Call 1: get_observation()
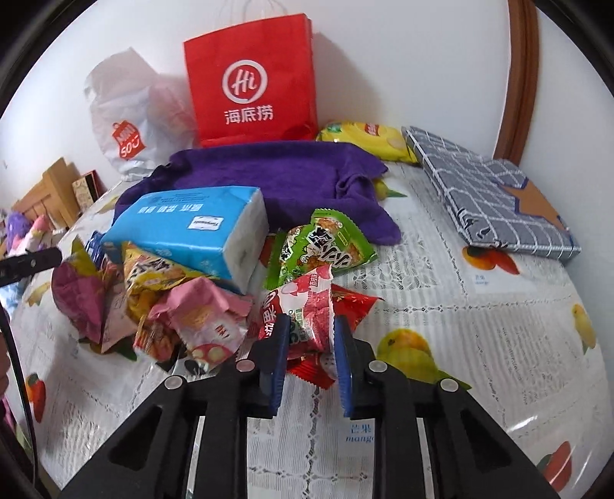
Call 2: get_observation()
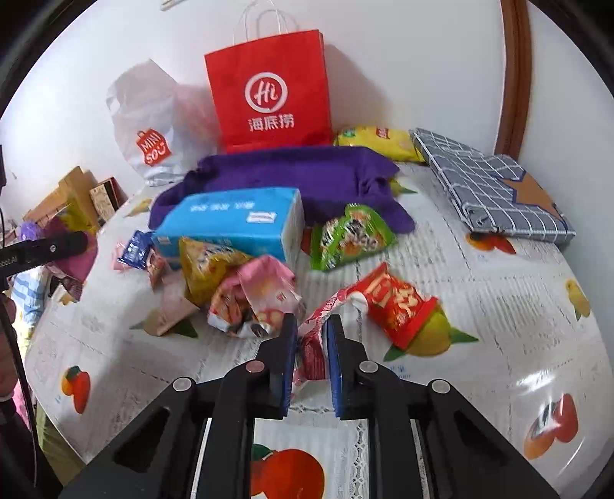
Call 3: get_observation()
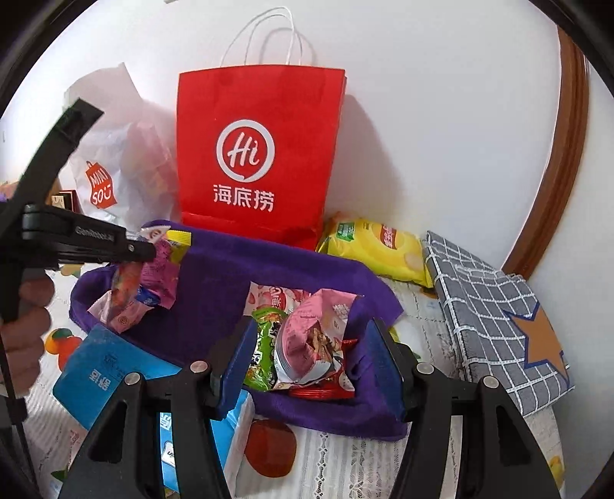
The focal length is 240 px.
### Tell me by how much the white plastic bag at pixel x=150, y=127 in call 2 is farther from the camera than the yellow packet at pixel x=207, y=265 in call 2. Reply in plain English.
Close to 19.4 cm.

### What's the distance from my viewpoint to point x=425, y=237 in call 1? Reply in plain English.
22.8 cm or so.

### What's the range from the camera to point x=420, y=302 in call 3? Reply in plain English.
Roughly 31.2 cm.

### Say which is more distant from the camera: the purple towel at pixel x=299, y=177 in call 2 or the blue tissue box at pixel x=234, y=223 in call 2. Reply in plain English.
It would be the purple towel.

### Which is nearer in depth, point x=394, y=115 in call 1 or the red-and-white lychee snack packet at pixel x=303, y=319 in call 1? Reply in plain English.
The red-and-white lychee snack packet at pixel x=303, y=319 in call 1 is nearer.

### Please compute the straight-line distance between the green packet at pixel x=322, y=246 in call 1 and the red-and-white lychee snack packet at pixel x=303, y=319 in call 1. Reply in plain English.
About 6.6 cm.

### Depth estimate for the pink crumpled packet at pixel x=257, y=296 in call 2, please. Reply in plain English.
Its depth is about 16.2 cm.

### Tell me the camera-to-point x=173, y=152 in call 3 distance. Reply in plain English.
It's 34.6 cm away.

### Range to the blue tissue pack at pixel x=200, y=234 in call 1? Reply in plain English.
The blue tissue pack at pixel x=200, y=234 in call 1 sits about 15.4 cm away.

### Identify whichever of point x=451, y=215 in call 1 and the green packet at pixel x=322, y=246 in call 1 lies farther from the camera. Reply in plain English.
Point x=451, y=215 in call 1 lies farther out.

